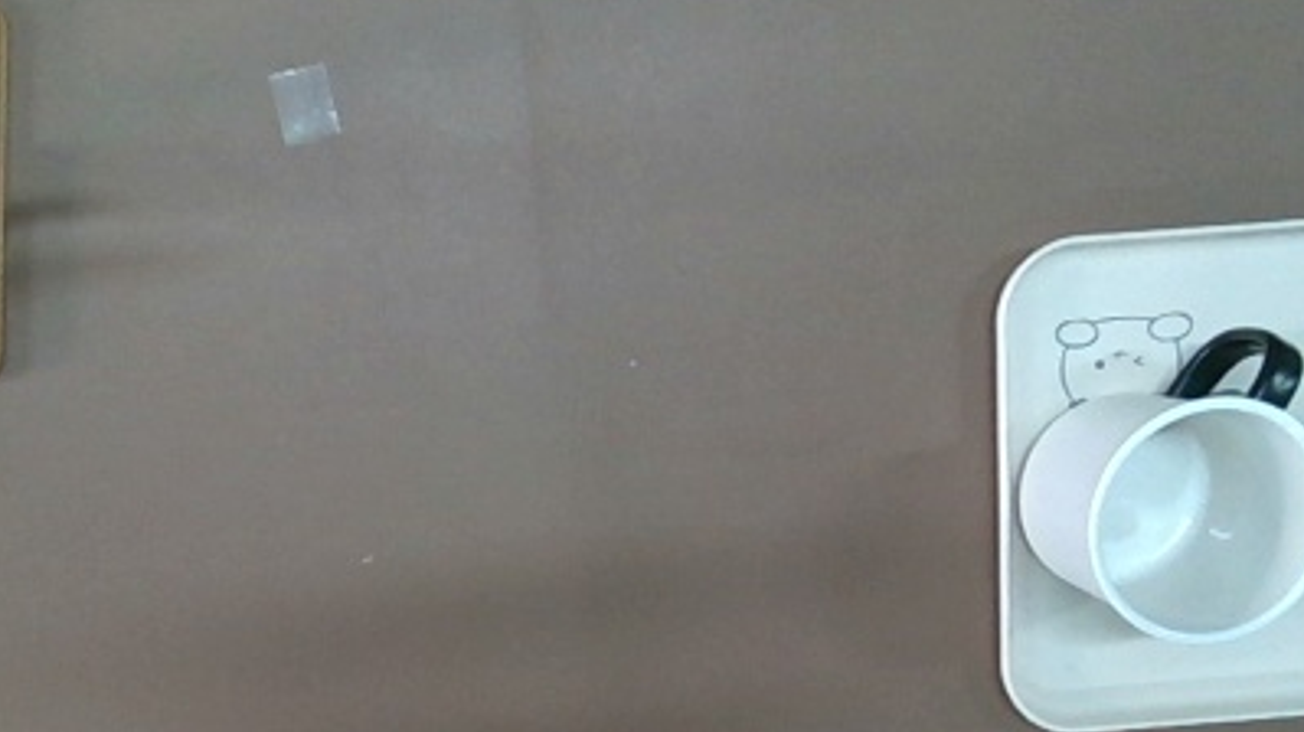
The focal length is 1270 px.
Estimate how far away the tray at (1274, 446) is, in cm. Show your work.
Physical size ≈ 22.0 cm
Edges: (1259, 227), (1294, 712)
Size in pixels = √((1294 - 1259)² + (712 - 227)²) = 486 px
Depth = focal length · physical size / size in pixels = 1270 · 22.0 / 486 = 57.5 cm
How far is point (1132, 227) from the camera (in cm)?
54.0
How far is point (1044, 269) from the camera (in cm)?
54.1
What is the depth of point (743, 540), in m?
0.562
